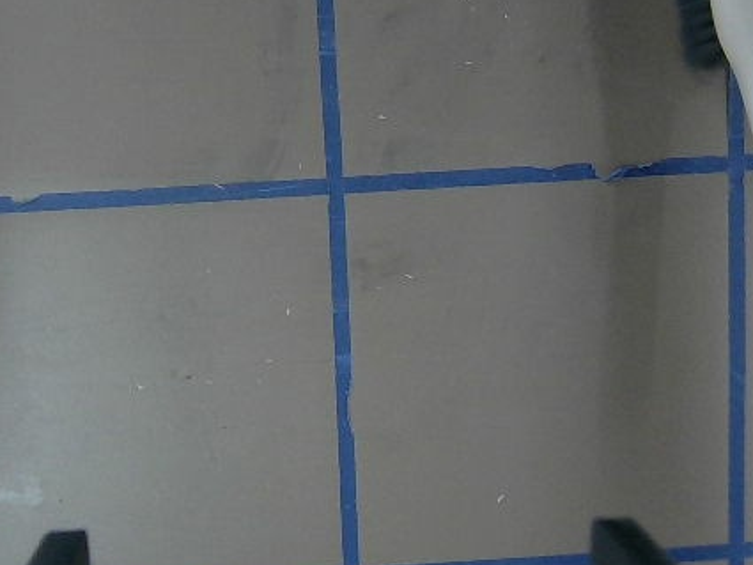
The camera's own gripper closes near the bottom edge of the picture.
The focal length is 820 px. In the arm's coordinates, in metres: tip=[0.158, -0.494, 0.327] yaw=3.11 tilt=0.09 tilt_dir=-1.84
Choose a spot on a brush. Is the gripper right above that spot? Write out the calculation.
Brush: at (748, 32)
Where the gripper would land: (286, 334)
Offset right in the picture ~ 0.241 m
Offset up in the picture ~ 0.160 m
Picture right, in the arm's axes = (cos(yaw), sin(yaw)) = (cos(3.11), sin(3.11)) = (-1.000, 0.032)
Picture up, in the arm's axes = (-sin(yaw), cos(yaw)) = (-0.032, -1.000)
Move = offset right * picture right + offset up * picture up = 0.241 * (-1.000, 0.032) + 0.160 * (-0.032, -1.000) = (-0.246, -0.152) m
New position = tip + move = (0.158, -0.494) + (-0.246, -0.152) = (-0.088, -0.646) m
Distance to move = sqrt((-0.246)**2 + (-0.152)**2) = 0.289 m
Lined up (within 0.02 m)? 0.289 >= 0.02, so no
